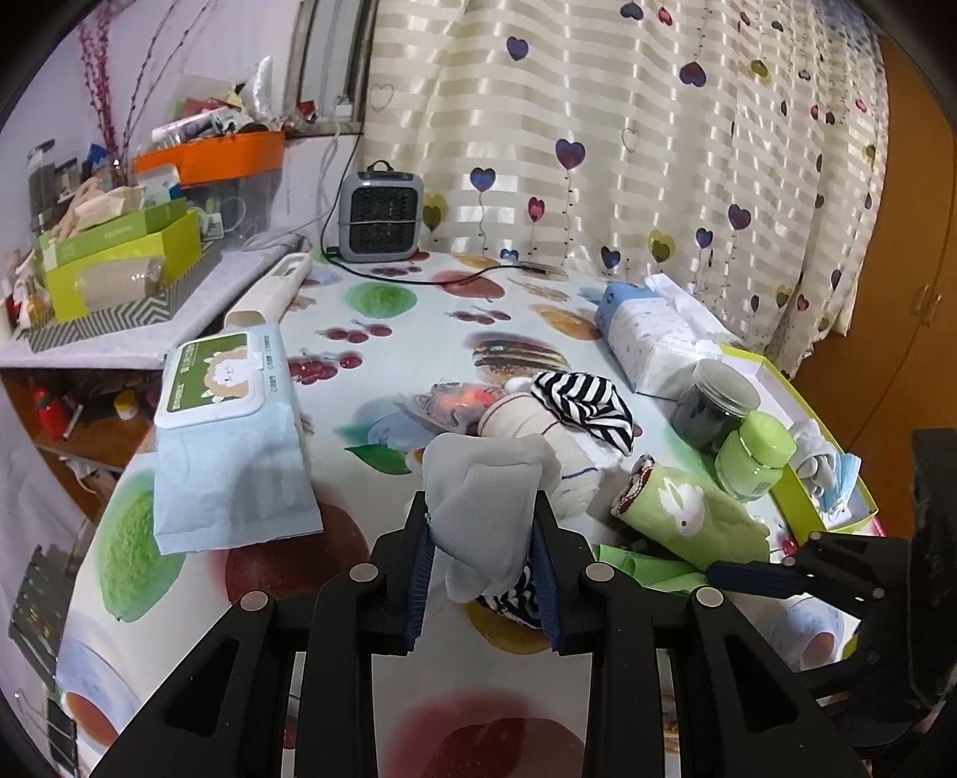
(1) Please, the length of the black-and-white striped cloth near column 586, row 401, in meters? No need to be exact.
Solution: 0.07
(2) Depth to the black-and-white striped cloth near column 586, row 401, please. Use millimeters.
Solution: 233
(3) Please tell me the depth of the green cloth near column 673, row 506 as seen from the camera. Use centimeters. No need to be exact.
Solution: 18
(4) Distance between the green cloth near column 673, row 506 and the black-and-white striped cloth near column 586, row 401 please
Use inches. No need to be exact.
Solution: 3
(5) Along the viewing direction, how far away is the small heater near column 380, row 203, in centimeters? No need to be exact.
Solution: 43
